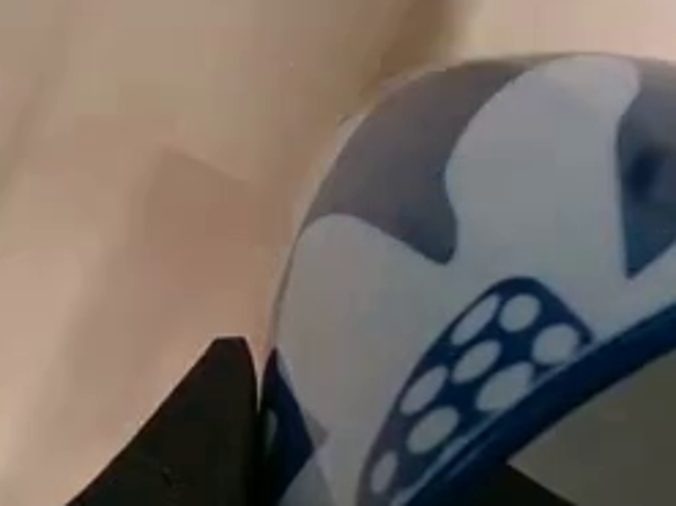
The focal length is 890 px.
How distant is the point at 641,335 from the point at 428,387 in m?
0.02

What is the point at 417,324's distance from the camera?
8.2 cm

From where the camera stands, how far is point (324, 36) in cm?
36.0

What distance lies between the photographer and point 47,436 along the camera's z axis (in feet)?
1.15

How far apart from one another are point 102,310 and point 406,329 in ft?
0.93

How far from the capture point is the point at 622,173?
0.279 feet

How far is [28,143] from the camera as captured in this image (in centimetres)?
31.9

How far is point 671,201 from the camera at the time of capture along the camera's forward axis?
7.9 centimetres

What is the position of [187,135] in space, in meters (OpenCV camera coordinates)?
(-0.060, -0.047, 0.345)

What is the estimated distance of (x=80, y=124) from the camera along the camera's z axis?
0.33m

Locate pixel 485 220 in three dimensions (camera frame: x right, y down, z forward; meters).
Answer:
(0.014, -0.003, 0.088)

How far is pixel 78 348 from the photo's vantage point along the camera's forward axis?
0.35m

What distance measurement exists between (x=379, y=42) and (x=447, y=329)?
307 mm

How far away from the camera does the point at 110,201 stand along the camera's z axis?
0.34 meters

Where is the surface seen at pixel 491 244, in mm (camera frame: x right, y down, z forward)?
(14, -1, 84)
